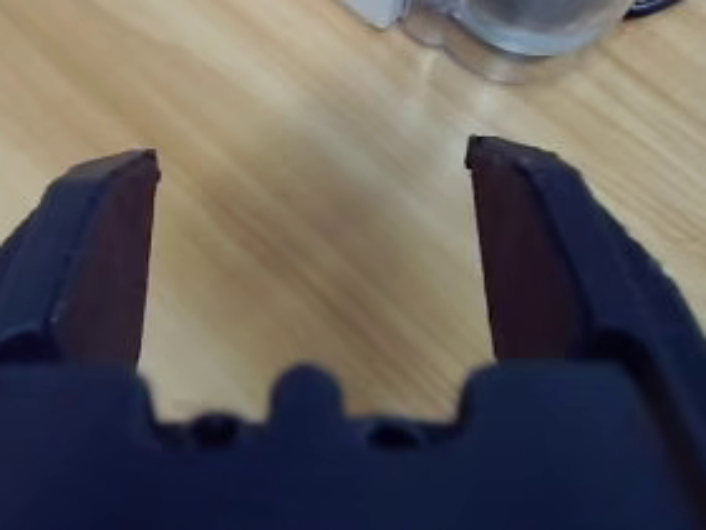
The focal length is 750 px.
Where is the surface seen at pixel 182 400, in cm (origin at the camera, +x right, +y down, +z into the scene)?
(-5.9, 4.7, 26.1)

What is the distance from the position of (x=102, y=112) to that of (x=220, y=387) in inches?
4.53

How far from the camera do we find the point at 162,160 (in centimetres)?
27.9

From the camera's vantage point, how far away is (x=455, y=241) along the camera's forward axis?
0.910ft

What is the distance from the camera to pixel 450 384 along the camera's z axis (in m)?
0.267

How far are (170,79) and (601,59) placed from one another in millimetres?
170

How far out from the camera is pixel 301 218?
0.906ft

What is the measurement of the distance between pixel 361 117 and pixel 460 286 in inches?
2.91

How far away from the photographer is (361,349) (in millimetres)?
268

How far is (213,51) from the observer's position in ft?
0.946

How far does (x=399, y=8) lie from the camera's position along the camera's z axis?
0.280 m

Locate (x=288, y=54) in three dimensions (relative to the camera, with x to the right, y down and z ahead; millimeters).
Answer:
(-25, -83, 289)

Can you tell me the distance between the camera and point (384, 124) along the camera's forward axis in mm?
285

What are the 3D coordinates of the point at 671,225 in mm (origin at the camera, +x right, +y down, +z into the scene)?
(116, -15, 282)

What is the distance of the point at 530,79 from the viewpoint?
0.286 metres

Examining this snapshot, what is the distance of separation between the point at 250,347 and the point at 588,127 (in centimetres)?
15.2
